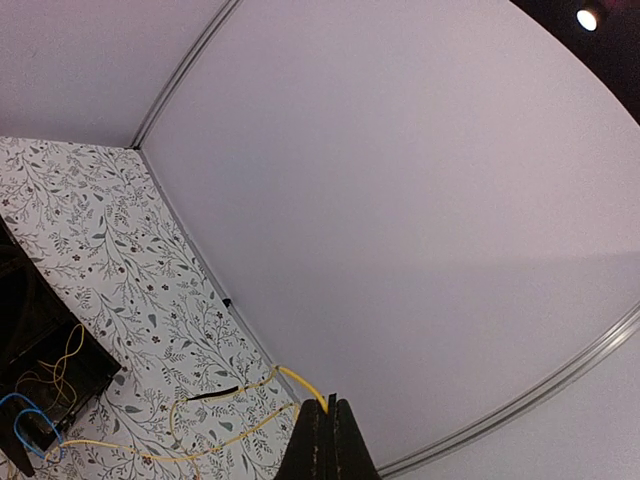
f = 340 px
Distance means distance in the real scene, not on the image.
**What's the as-the-crow-flies distance from the spot at (227, 174) to the spot at (230, 133)?**
Approximately 0.106 meters.

**Camera-to-spot at (346, 383) range?**
Roughly 0.713 meters from the viewpoint.

**how far away is the spot at (182, 325) from the camera in this shot**
0.671 meters or so.

**farther from camera: the spot at (192, 267) or the spot at (158, 175)?**
My answer is the spot at (158, 175).

**Estimate the camera's range to the spot at (227, 174).**
Depth: 0.826 meters.

**How far away from the viewer does the spot at (230, 133) sit?**
Somewhere near 0.817 meters.

